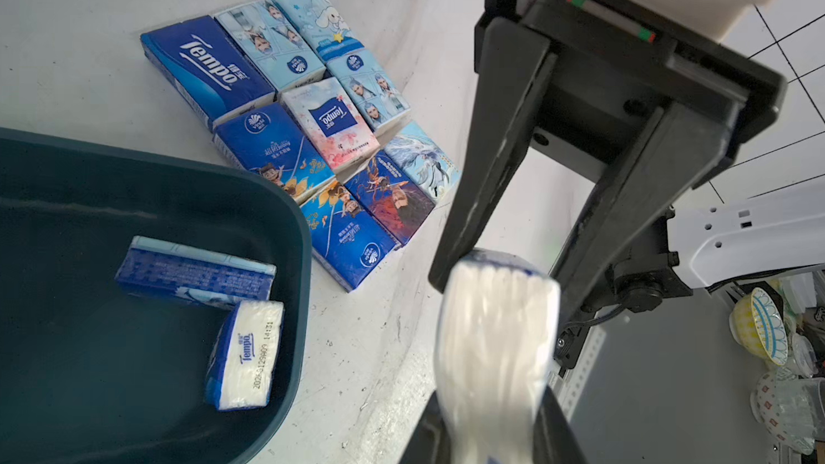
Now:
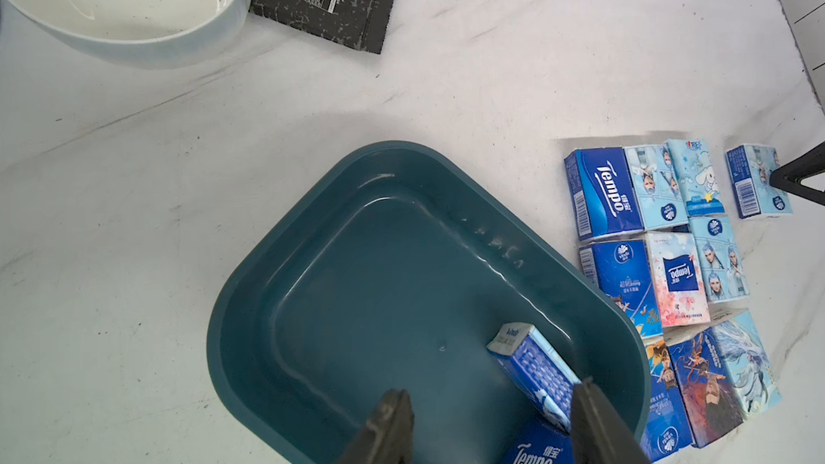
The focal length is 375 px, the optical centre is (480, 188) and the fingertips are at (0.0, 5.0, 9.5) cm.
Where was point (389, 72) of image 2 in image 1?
out of view
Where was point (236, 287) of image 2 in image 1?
out of view
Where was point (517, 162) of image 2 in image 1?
[69, 80]
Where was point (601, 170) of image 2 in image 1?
[188, 47]
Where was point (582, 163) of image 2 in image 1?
[157, 47]
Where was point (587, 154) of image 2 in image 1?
[160, 35]
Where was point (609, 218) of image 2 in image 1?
[222, 94]
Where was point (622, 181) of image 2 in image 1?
[223, 51]
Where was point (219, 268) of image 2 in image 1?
out of view
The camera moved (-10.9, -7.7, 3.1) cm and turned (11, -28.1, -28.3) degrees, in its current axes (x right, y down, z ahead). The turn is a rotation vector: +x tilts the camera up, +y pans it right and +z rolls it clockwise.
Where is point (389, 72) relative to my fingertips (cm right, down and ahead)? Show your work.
Same point in image 1: out of view, so can't triangulate
Depth ≈ 31.0 cm
Right of the camera ≈ -7.6 cm
Down from the camera ≈ -9.0 cm
Offset = (right, down, depth) - fingertips = (-7.6, -9.0, 31.0) - (0.0, 5.0, 9.5) = (-7.6, -14.0, 21.5) cm
Between the fingers? no
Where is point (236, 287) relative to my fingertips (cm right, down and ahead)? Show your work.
Same point in image 1: out of view, so can't triangulate
Depth ≈ 18.3 cm
Right of the camera ≈ -12.0 cm
Down from the camera ≈ 4.5 cm
Offset = (right, down, depth) - fingertips = (-12.0, 4.5, 18.3) - (0.0, 5.0, 9.5) = (-12.0, -0.5, 8.8) cm
Between the fingers? no
